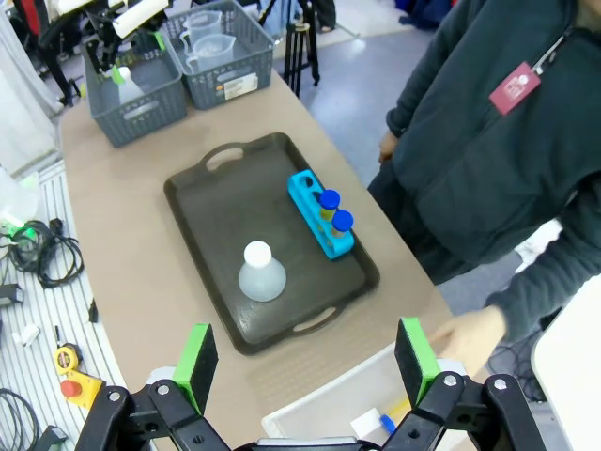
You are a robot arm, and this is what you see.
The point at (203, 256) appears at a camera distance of 62.3 centimetres.
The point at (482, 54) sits 42.1 centimetres from the camera.
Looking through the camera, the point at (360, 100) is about 208.7 centimetres away.
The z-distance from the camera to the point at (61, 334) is 66.2 centimetres.
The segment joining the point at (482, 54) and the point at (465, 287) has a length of 141.7 centimetres.
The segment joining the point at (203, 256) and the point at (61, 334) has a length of 45.3 centimetres.
